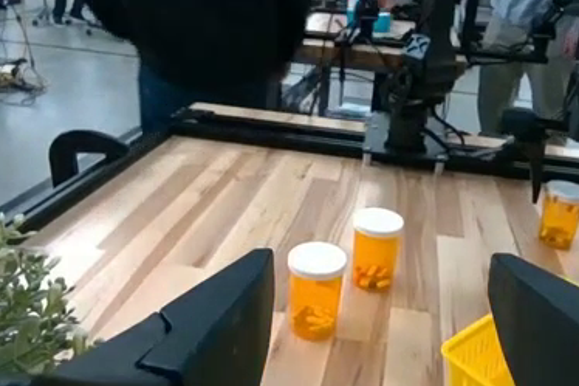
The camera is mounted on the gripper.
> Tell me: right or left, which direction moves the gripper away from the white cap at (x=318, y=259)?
right
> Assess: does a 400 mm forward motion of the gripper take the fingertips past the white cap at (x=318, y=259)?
yes
